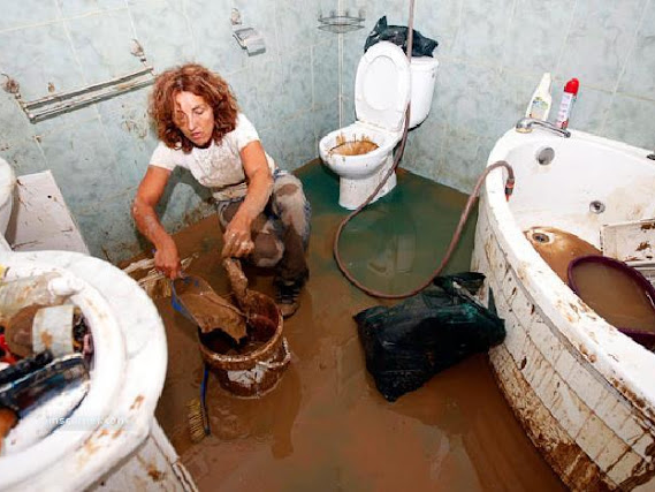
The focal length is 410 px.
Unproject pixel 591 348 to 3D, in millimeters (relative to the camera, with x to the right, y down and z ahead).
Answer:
(640, 249, 983)

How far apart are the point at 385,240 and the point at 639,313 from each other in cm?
116

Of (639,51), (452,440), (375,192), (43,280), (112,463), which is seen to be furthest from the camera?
(375,192)

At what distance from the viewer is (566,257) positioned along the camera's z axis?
1.82 meters

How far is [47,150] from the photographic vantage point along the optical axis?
65.0 inches

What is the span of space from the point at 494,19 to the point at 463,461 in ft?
6.31

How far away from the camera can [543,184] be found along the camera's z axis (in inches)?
77.5

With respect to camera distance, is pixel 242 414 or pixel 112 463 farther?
pixel 242 414

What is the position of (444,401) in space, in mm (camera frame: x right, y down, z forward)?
(428, 566, 1478)

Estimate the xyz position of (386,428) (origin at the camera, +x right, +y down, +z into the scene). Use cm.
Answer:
(20, 63, 141)

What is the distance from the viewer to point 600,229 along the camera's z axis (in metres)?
1.87

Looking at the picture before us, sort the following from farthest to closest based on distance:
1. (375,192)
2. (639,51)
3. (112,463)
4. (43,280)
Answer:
(375,192) > (639,51) > (43,280) > (112,463)

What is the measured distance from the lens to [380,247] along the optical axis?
2.17 meters

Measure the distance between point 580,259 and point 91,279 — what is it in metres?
1.59

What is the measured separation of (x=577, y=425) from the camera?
3.65 ft

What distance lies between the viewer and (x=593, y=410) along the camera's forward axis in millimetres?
1042

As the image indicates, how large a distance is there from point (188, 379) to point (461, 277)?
112cm

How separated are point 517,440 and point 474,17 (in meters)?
1.88

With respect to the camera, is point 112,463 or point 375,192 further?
point 375,192

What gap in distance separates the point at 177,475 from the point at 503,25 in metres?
2.19

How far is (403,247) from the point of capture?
7.10 feet

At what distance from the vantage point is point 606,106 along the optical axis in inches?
70.8

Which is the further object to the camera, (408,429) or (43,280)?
(408,429)
